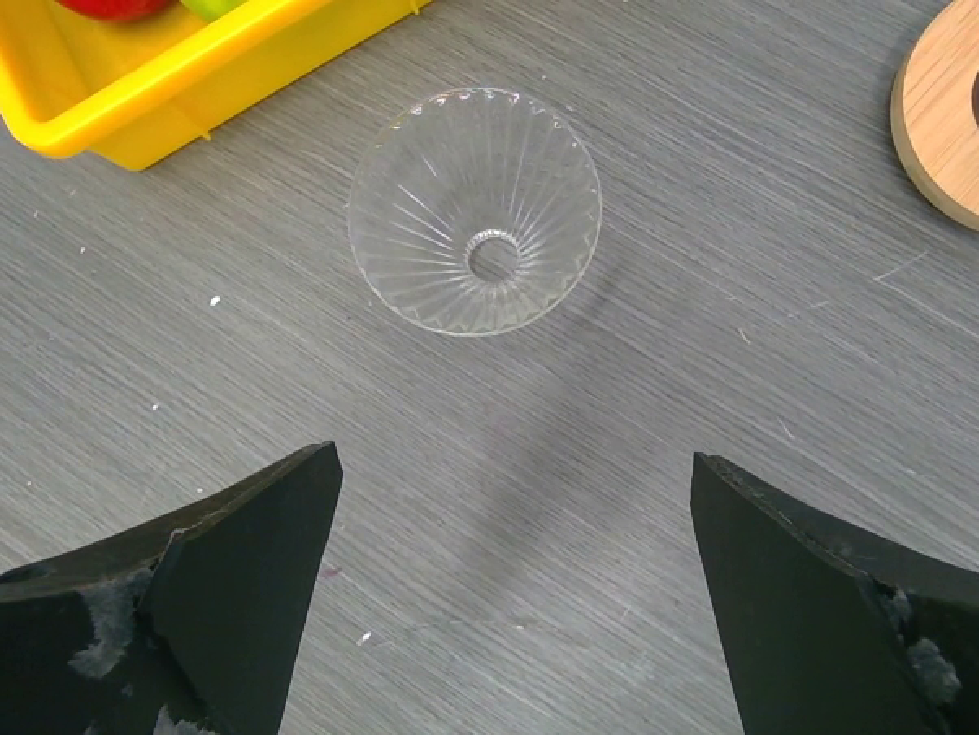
L/R of the yellow tray seen at (132, 90) w.r.t. gripper:
Left
the yellow tray seen at (132, 90) along-axis distance ahead of gripper:
19.0 cm
